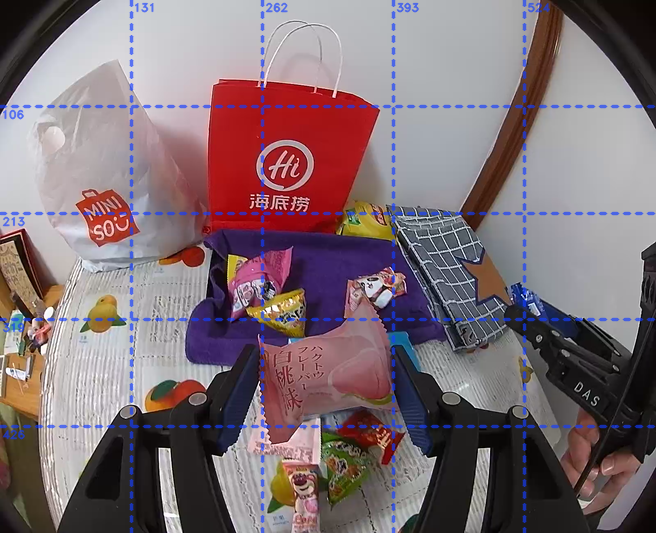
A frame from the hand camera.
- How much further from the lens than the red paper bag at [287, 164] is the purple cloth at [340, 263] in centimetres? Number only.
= 11.4
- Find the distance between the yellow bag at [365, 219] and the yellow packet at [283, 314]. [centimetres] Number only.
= 29.3
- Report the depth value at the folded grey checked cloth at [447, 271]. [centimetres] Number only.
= 48.4
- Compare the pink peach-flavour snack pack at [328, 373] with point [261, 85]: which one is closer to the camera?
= pink peach-flavour snack pack at [328, 373]
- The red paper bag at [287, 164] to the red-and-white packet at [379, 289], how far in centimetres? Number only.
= 22.3
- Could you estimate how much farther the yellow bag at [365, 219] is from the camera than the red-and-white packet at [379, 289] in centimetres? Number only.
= 14.6
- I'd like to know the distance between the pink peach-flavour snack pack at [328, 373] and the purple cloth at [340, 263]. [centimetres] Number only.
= 35.7
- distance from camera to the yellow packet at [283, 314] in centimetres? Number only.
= 28.6
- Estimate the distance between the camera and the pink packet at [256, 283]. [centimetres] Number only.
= 30.6
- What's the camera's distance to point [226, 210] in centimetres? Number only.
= 36.7
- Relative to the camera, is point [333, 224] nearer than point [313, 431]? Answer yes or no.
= no
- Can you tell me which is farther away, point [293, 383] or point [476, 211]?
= point [476, 211]
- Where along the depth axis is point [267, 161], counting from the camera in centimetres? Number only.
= 32.3
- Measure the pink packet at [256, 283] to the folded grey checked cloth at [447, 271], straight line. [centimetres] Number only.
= 38.7
